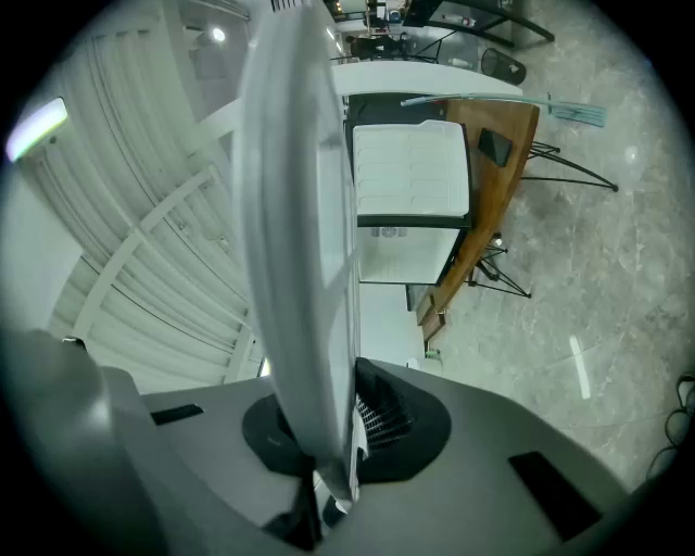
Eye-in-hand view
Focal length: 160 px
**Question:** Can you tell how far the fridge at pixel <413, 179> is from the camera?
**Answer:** 0.47 m

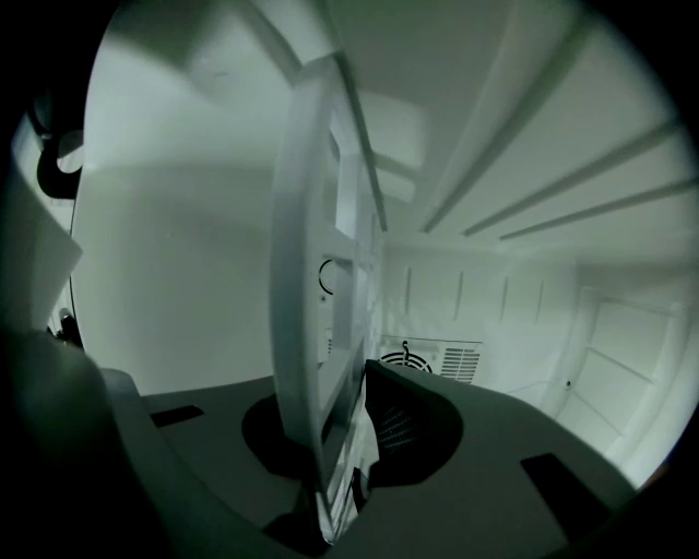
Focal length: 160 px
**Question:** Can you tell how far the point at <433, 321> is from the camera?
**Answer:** 0.17 m

